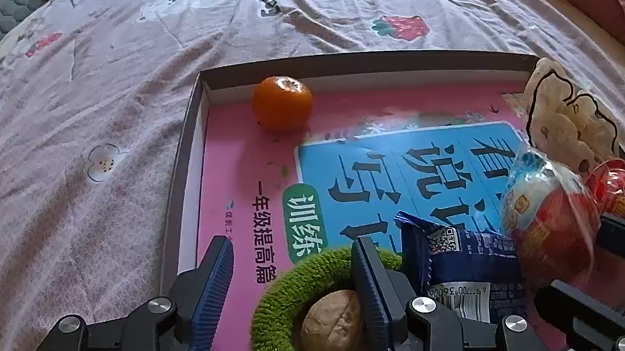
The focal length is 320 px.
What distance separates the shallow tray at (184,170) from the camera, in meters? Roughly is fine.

0.16 m.

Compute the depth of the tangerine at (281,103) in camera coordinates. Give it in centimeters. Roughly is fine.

19 cm.

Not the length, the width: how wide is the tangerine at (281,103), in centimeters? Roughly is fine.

4 cm.

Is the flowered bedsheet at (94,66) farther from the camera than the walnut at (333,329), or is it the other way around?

The flowered bedsheet.

